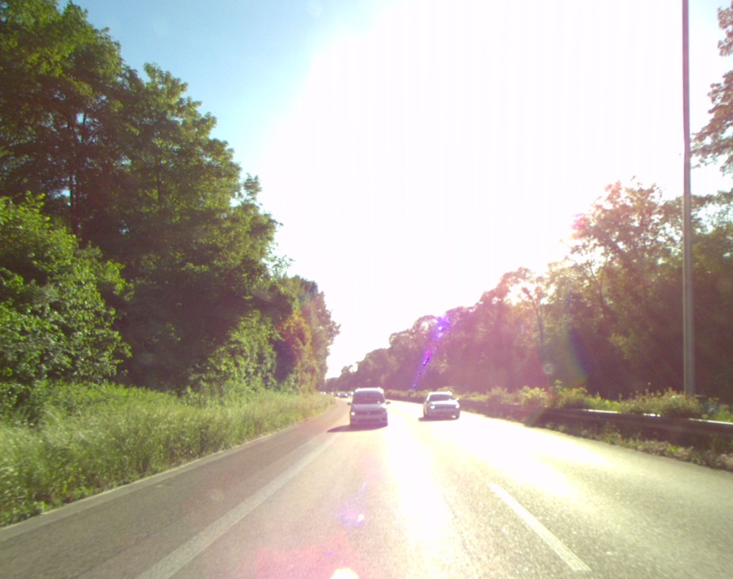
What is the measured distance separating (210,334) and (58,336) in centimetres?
1102

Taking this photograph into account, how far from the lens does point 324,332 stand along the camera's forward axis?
80.4 m

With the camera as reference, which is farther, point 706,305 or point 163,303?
point 706,305

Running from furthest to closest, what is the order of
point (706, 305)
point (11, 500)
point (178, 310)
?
point (706, 305)
point (178, 310)
point (11, 500)

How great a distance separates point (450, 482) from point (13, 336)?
1025 centimetres

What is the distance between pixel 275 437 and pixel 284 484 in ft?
36.3

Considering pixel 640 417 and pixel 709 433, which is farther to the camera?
pixel 640 417

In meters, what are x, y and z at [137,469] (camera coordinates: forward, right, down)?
(10.38, -4.53, 3.59)

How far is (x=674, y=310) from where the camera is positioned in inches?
1582

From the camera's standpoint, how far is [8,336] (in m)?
12.6

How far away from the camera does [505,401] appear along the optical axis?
29.1 metres

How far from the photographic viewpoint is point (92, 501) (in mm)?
8654

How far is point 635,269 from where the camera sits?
182 ft

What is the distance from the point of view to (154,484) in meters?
10.2

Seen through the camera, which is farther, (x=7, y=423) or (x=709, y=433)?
(x=7, y=423)

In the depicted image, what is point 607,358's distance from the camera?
50.6 m

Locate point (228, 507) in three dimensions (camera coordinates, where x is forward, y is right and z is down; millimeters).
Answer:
(7710, -2088, 3317)

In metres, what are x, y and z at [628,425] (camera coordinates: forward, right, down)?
(13.26, 7.14, 3.63)

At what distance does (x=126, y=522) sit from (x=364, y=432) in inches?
564

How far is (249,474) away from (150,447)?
2.06m

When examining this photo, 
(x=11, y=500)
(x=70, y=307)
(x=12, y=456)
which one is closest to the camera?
(x=11, y=500)

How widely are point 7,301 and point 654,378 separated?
1791 inches

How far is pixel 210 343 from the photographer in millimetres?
26793
